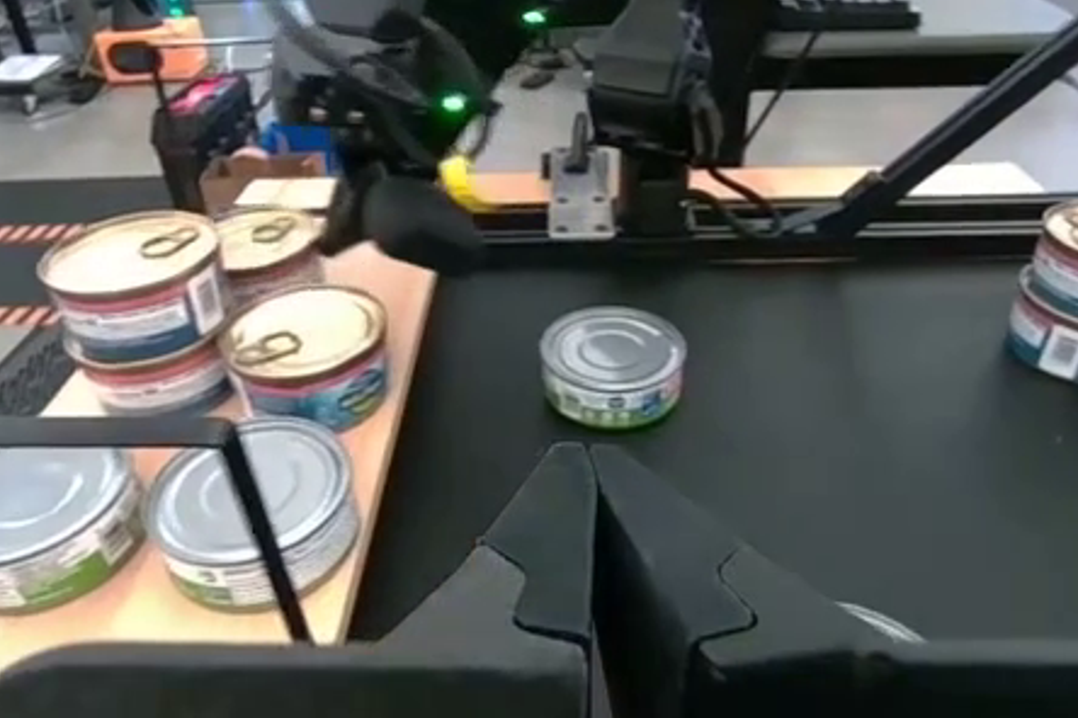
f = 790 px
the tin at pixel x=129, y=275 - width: 76 mm.
